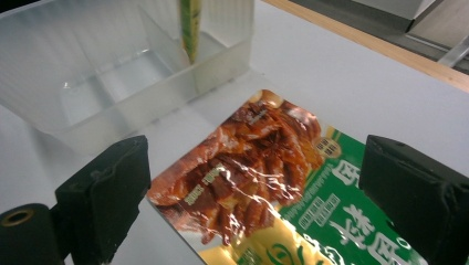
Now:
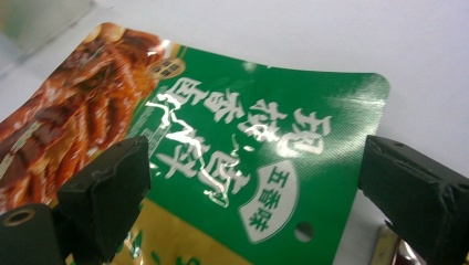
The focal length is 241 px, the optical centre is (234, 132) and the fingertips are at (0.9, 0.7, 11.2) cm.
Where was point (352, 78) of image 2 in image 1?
out of view
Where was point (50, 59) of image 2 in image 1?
[214, 106]
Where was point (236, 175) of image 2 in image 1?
[397, 257]
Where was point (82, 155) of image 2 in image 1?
[266, 204]
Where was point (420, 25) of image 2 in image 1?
out of view
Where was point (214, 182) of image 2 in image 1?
[381, 259]
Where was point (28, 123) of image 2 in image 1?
[210, 161]
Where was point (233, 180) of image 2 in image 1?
[396, 262]
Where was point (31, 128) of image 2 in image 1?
[217, 168]
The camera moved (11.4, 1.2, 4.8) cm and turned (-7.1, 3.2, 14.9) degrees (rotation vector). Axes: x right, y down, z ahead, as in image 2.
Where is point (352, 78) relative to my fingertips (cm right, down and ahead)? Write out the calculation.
Match in image 1: out of view, so can't triangulate
Estimated depth ≈ 12.9 cm
Right of the camera = (x − centre x) × depth / focal length = (352 − 234) × 12.9 / 241 = 6.3 cm
Down from the camera = (y − centre y) × depth / focal length = (78 − 132) × 12.9 / 241 = -2.9 cm
Offset = (right, down, depth) − fingertips = (6.3, -2.9, 12.9) − (0.9, 0.7, 11.2) = (5.4, -3.6, 1.7) cm
Between the fingers? no
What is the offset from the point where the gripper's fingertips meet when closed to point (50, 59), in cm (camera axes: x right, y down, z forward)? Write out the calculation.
Match in image 1: (214, 106)
Lens distortion: small
With the camera's turn undone = (214, 106) rotated by (7.1, -3.2, -14.9) degrees = (190, 83)
Parallax in x = 190 − 50 = 140 px
Pixels from centre = 190 − 234 = -44 px
Depth = (focal length × move right − pixels from centre × move ahead) / parallax = (241 × 11.4 − (-44) × 4.8) / 140 = (2747.4 − (-211.2)) / 140 = 2958.6 / 140 = 21.1 cm
Right of the camera = (x − centre x) × depth / focal length = (50 − 234) × 21.1 / 241 = -16.1 cm
Down from the camera = (y − centre y) × depth / focal length = (59 − 132) × 21.1 / 241 = -6.4 cm
Offset = (right, down, depth) − fingertips = (-16.1, -6.4, 21.1) − (0.9, 0.7, 11.2) = (-17.0, -7.1, 9.9) cm
Between the fingers? no
